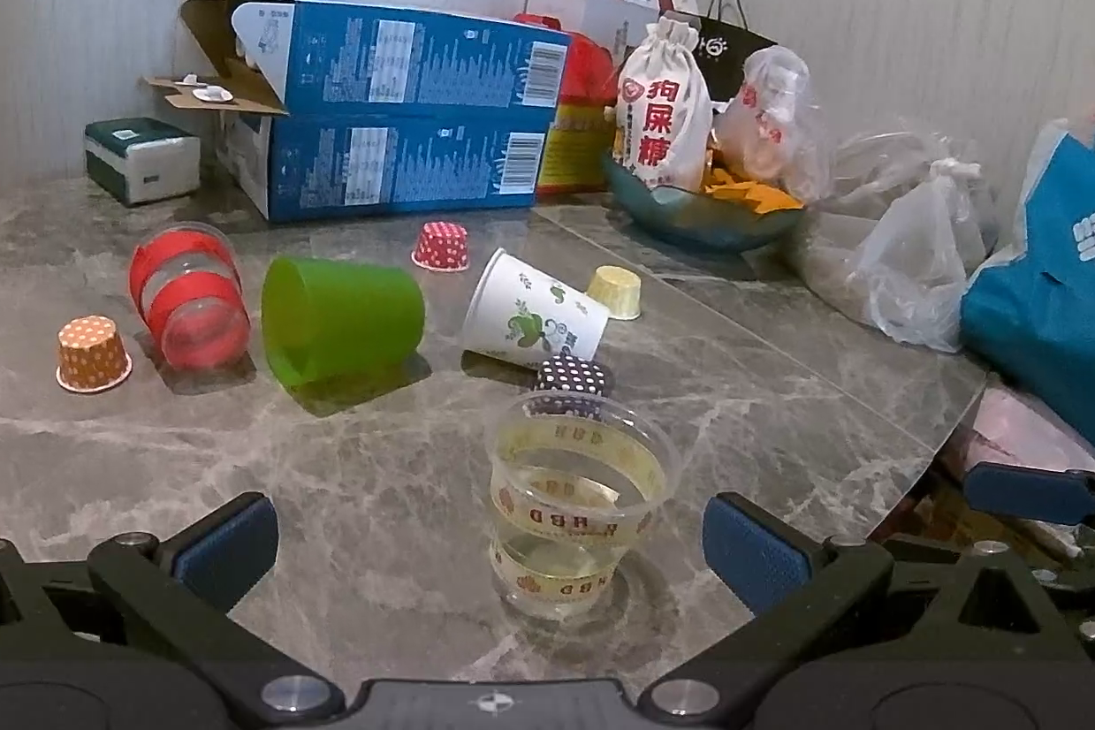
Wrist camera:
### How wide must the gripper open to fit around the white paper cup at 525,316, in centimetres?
about 5.7 centimetres

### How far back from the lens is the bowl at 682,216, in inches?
about 25.0 inches

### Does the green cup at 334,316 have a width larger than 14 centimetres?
no

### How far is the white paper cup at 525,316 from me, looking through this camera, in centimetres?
about 38.9 centimetres

